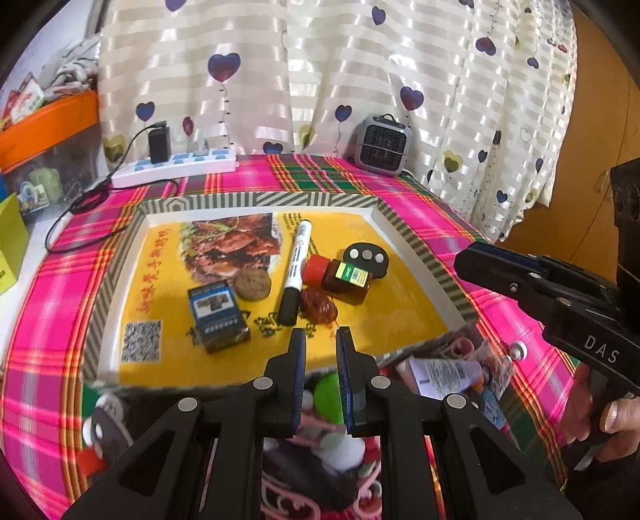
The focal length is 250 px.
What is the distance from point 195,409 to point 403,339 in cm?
18.2

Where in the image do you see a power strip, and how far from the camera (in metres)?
(176,166), 0.363 metres

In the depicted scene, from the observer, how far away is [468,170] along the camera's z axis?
64.9 centimetres

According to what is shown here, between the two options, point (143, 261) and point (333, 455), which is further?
point (143, 261)

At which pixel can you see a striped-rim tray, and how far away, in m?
[120, 256], 0.180 m

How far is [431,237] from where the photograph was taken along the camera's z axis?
354 mm

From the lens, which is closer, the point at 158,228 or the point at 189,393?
the point at 189,393

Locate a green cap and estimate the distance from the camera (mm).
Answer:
[330, 394], 134 mm

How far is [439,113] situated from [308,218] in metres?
0.489

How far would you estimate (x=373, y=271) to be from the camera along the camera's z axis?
0.240 metres

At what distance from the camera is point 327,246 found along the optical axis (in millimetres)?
278

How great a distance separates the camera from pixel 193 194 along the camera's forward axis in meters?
0.338

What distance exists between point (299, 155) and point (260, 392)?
1.829 feet

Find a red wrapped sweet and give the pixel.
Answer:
[318,306]

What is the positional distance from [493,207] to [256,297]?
942mm

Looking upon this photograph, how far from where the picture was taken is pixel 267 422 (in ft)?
0.215

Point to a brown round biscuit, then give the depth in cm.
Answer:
(252, 284), 19.1 cm

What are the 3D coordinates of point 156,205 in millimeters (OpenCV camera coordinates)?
(-200, -82, 246)

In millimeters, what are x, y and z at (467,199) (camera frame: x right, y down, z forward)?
(527, -257, 737)

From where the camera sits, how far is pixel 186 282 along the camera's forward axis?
0.204m

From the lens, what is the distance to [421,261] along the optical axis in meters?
0.267

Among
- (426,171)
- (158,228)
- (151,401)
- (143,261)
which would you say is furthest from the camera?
(426,171)

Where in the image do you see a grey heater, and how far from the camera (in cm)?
[382, 144], 48.7 cm
